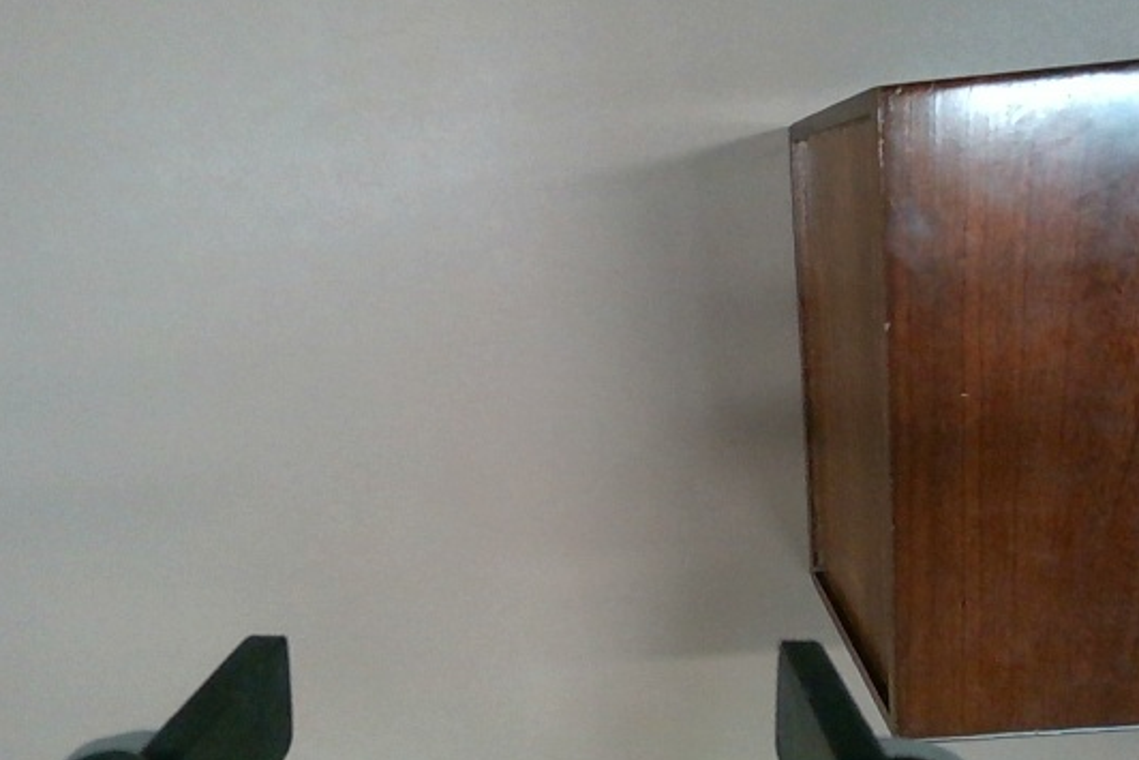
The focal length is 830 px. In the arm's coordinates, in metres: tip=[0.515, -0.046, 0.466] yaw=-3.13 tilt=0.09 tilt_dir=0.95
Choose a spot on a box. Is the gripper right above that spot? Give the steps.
Box: at (1060, 405)
Where the gripper would land: (603, 355)
Offset right in the picture ~ 0.233 m
Offset up in the picture ~ 0.001 m
Picture right, in the arm's axes = (cos(yaw), sin(yaw)) = (cos(-3.13), sin(-3.13)) = (-1.000, -0.012)
Picture up, in the arm's axes = (-sin(yaw), cos(yaw)) = (0.012, -1.000)
Move = offset right * picture right + offset up * picture up = 0.233 * (-1.000, -0.012) + 0.001 * (0.012, -1.000) = (-0.233, -0.004) m
Goal = tip + move = (0.515, -0.046) + (-0.233, -0.004) = (0.282, -0.050) m
Distance to move = sqrt((-0.233)**2 + (-0.004)**2) = 0.233 m
Lined up (within 0.02 m)? 0.233 >= 0.02, so no
